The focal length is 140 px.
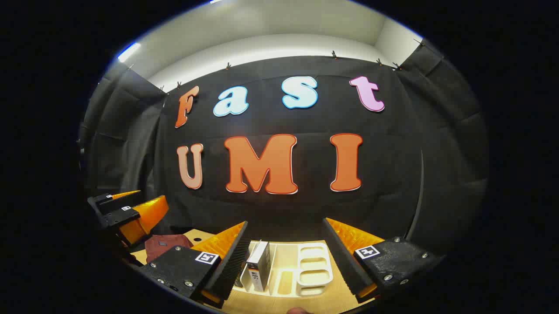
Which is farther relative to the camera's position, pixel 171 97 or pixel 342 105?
pixel 171 97

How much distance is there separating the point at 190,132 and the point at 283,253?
2.869ft

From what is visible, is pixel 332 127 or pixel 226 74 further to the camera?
pixel 226 74

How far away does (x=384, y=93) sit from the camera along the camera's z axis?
556 mm

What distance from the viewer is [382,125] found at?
1.818ft

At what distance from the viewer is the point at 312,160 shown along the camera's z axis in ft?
1.97

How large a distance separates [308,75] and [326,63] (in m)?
0.20

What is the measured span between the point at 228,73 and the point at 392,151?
1164mm

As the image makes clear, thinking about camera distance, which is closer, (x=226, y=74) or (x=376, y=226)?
(x=376, y=226)

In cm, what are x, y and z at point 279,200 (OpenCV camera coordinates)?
(-0.6, 21.5, 62.9)

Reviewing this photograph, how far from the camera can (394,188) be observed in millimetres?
544

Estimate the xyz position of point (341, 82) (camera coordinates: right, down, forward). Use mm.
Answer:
(341, -496, 608)

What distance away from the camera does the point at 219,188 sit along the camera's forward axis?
26.32 inches

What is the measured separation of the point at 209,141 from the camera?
27.23 inches

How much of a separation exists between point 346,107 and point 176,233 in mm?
1322

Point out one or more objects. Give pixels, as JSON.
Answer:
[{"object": "bookshelf", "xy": [312, 270]}]

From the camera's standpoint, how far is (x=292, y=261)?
0.40 m

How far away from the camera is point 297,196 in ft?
2.02
